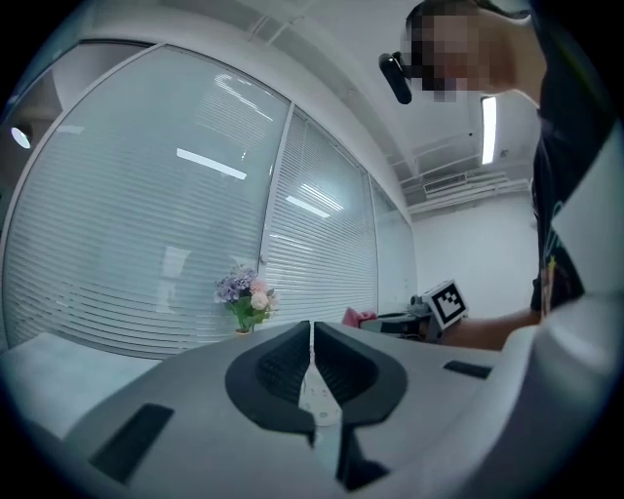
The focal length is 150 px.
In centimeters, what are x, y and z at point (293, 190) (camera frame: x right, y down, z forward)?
(-9.7, -31.7, 75.3)

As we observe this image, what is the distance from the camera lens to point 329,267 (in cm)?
86.5

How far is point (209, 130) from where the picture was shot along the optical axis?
455mm

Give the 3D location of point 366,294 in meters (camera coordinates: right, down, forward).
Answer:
(0.445, 0.375, 1.141)

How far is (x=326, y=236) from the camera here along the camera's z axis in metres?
0.89

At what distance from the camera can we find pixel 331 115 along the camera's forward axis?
1271mm

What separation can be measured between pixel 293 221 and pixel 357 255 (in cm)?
62.4

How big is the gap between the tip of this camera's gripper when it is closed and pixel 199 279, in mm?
488

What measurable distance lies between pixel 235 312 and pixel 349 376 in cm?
39.5

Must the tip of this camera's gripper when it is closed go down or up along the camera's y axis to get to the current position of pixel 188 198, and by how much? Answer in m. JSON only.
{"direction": "up", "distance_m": 0.232}

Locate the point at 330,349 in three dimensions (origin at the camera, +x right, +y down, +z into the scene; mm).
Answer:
(12, 64, 83)

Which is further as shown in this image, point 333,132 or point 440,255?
point 440,255

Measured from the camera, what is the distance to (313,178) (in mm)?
888

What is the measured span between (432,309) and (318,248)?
2.178ft

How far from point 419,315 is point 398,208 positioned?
8.853 feet

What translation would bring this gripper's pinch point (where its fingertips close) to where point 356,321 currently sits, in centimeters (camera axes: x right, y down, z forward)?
(7.7, 8.4, 14.8)

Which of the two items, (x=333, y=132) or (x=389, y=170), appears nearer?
(x=333, y=132)

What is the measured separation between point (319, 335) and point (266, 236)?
0.55 meters

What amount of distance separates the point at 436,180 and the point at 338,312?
3.55m

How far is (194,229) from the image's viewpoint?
418 millimetres

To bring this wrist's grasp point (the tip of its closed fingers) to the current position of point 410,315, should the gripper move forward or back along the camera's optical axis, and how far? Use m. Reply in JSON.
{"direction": "forward", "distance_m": 0.113}

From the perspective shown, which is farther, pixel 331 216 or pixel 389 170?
pixel 389 170

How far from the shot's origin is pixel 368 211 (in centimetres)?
140.8

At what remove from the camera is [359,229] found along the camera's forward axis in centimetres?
121.0

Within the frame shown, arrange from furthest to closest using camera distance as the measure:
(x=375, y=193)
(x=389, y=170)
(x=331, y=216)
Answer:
(x=389, y=170) > (x=375, y=193) > (x=331, y=216)

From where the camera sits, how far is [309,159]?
35.23 inches

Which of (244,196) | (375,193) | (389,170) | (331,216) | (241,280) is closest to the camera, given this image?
(241,280)
